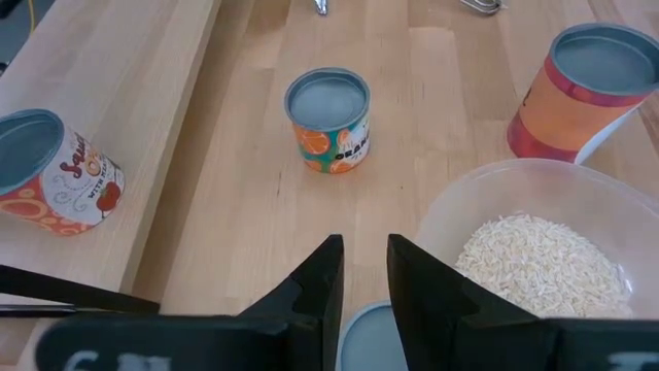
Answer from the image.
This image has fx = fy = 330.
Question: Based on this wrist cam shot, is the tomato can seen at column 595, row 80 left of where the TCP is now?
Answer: No.

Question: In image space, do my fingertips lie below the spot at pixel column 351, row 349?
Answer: No.

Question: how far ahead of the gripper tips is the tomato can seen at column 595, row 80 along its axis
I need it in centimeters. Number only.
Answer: 12.2

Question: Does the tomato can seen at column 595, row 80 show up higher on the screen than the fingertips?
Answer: Yes.

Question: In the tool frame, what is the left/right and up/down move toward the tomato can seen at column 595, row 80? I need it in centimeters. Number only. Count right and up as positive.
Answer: [15.5, 4.9]

